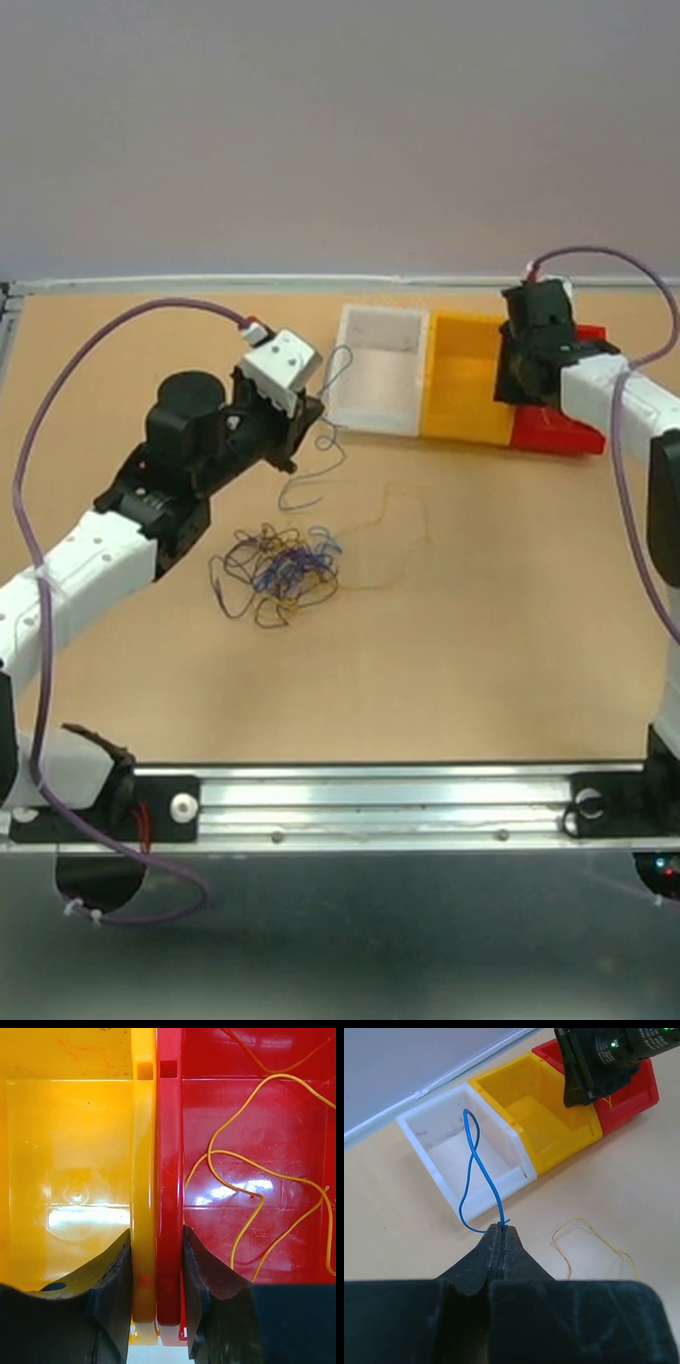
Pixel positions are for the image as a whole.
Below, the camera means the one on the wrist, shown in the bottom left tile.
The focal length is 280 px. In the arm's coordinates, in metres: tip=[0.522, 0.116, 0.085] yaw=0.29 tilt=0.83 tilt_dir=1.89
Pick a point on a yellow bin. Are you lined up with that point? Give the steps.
Yellow bin: at (143, 1167)
Going straight down, the gripper lands at: (159, 1233)
Offset right in the picture ≈ -0.005 m
Offset up in the picture ≈ 0.034 m
Picture right, in the arm's axes = (cos(yaw), sin(yaw)) = (cos(0.29), sin(0.29)) = (0.958, 0.286)
Picture up, in the arm's axes = (-sin(yaw), cos(yaw)) = (-0.286, 0.958)
Move = offset right × picture right + offset up × picture up = -0.005 × (0.958, 0.286) + 0.034 × (-0.286, 0.958) = (-0.015, 0.031) m
Target = tip + move = (0.522, 0.116) + (-0.015, 0.031) = (0.507, 0.147) m
Distance to move = √((-0.015)² + 0.031²) = 0.034 m
Lined up (within 0.02 m)? 0.034 ≥ 0.02, so no
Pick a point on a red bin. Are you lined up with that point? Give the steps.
Red bin: at (169, 1167)
Going straight down, the gripper lands at: (159, 1233)
Offset right in the picture ≈ 0.007 m
Offset up in the picture ≈ 0.033 m
Picture right, in the arm's axes = (cos(yaw), sin(yaw)) = (cos(0.29), sin(0.29)) = (0.958, 0.286)
Picture up, in the arm's axes = (-sin(yaw), cos(yaw)) = (-0.286, 0.958)
Move = offset right × picture right + offset up × picture up = 0.007 × (0.958, 0.286) + 0.033 × (-0.286, 0.958) = (-0.003, 0.034) m
Target = tip + move = (0.522, 0.116) + (-0.003, 0.034) = (0.519, 0.150) m
Distance to move = √((-0.003)² + 0.034²) = 0.034 m
Lined up (within 0.02 m)? 0.034 ≥ 0.02, so no
